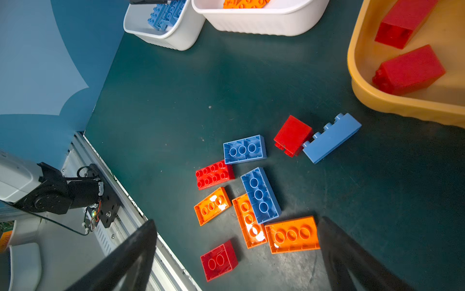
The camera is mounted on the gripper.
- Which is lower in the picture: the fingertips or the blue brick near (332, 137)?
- The fingertips are lower in the picture.
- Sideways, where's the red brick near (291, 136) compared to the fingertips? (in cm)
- Estimate: 7.8 cm to the right.
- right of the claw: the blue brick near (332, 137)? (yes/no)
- yes
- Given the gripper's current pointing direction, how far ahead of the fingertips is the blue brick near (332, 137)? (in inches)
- Looks like 4.4 in.
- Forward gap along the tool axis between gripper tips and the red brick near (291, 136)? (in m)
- 0.133 m forward.
